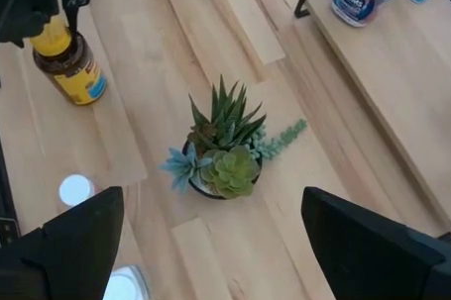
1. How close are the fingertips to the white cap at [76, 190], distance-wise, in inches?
about 12.4in
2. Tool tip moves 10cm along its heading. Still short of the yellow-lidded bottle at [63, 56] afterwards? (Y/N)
Y
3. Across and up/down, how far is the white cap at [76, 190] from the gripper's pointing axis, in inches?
left: 5.7in / down: 5.2in
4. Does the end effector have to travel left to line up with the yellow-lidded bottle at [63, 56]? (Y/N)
Y
